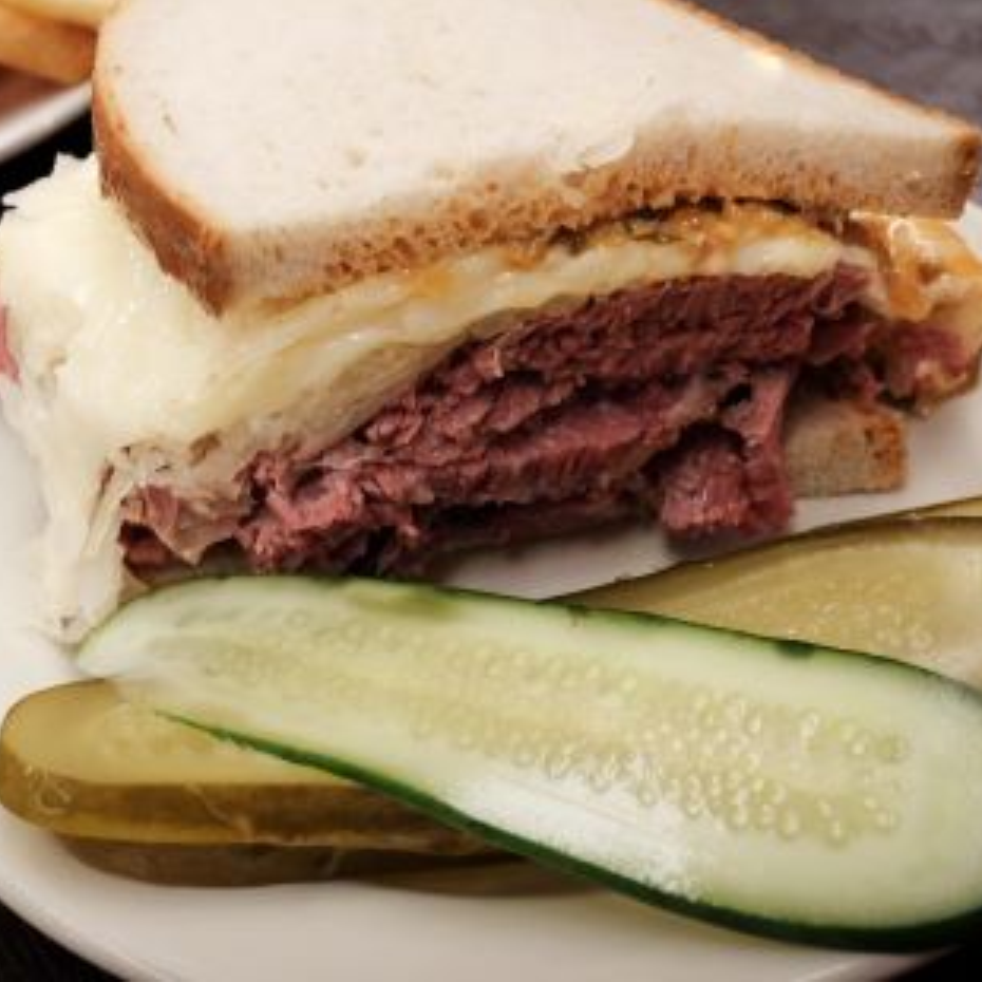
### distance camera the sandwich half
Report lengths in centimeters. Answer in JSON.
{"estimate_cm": 34.9}

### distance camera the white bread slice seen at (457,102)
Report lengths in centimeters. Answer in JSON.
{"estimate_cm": 35.8}

